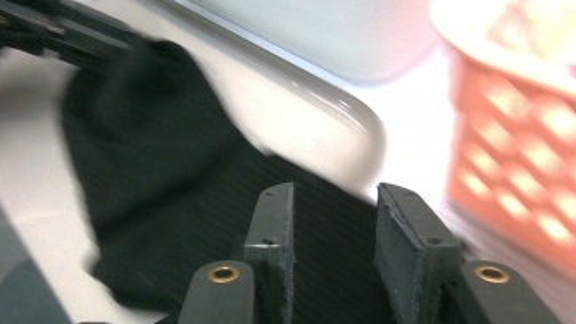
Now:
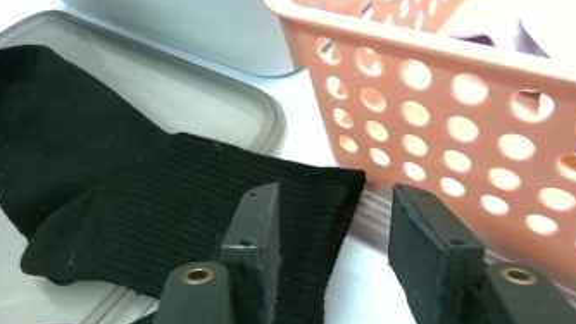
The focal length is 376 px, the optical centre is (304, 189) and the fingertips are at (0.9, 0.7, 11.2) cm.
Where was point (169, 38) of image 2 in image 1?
[259, 29]
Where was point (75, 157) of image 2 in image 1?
[159, 167]
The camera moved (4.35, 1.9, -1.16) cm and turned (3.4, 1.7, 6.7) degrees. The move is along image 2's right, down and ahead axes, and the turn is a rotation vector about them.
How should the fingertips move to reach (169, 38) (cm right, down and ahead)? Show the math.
Same point in image 1: (259, 29)
Lens distortion: small
With the camera's turn undone = (259, 29) rotated by (-3.4, -1.7, -6.7) degrees = (232, 61)
Disparity in x = 232 - 169 = 63 px
Pixels from centre = 232 - 304 = -72 px
Depth = (focal length * move right - pixels from centre * move ahead) / disparity = (376 * 4.35 - (-72) * (-1.16)) / 63 = (1635.6 - 83.52) / 63 = 1552.08 / 63 = 24.6 cm
Right of the camera = (x - centre x) * depth / focal length = (169 - 304) * 24.6 / 376 = -8.8 cm
Down from the camera = (y - centre y) * depth / focal length = (38 - 189) * 24.6 / 376 = -9.9 cm
Offset = (right, down, depth) - fingertips = (-8.8, -9.9, 24.6) - (0.9, 0.7, 11.2) = (-9.7, -10.6, 13.4) cm
Between the fingers? no
